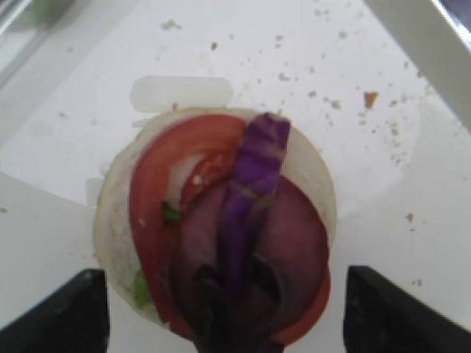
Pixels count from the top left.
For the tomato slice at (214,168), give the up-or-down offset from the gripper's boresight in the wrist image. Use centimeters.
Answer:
Up 2.2 cm
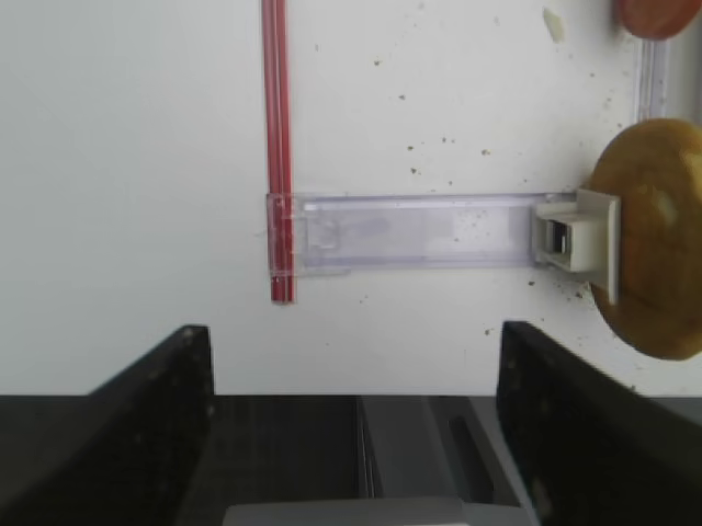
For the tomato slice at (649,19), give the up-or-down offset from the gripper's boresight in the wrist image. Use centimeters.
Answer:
Up 7.3 cm
